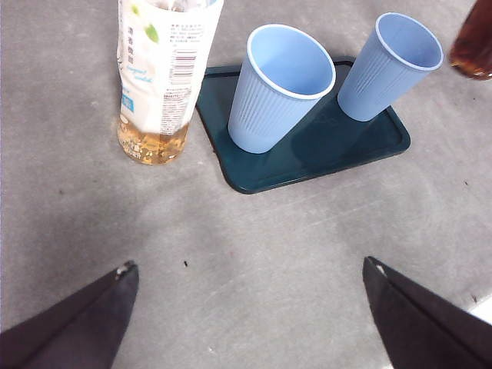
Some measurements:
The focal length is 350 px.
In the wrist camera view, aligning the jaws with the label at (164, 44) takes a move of 0.056 m left and 0.077 m up.
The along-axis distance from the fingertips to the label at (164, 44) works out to 0.133 m.
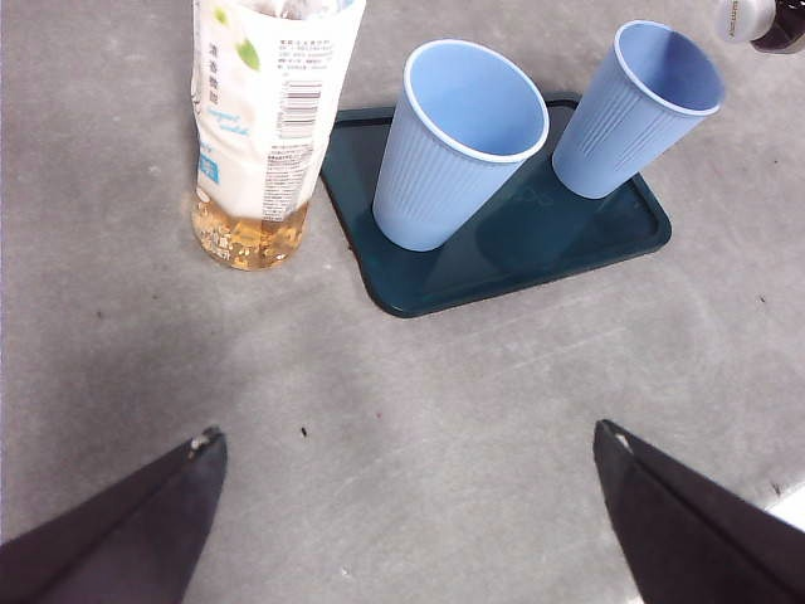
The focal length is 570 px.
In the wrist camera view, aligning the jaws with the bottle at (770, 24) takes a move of 0.241 m right and 0.113 m up.
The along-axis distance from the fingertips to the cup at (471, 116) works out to 0.265 m.
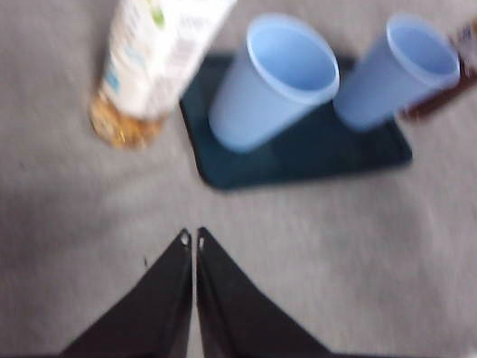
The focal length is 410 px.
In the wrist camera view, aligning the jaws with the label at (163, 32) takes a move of 0.021 m left and 0.046 m up.
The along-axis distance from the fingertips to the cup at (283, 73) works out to 0.275 m.
